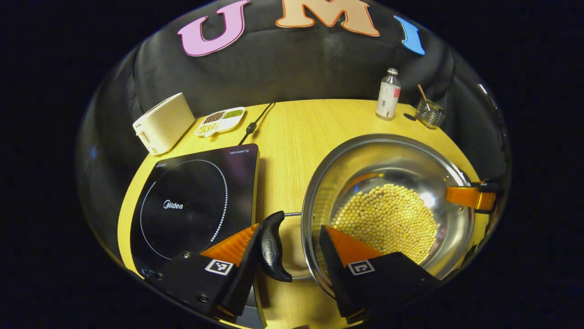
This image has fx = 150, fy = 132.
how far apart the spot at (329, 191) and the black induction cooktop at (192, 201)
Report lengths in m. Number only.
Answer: 0.178
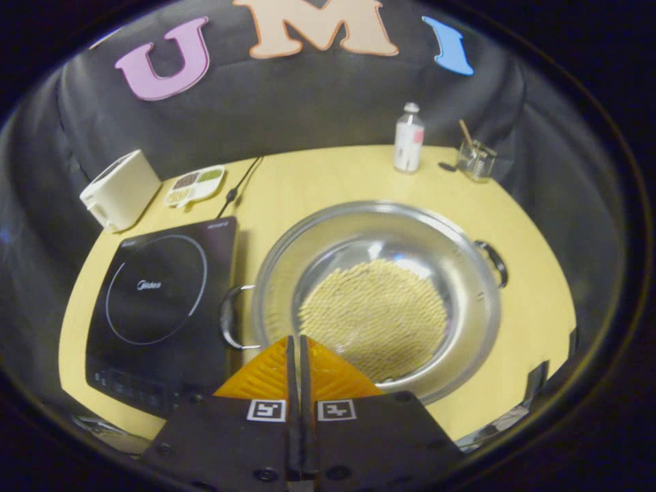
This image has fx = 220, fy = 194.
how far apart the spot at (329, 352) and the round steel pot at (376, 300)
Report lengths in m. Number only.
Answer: 0.164
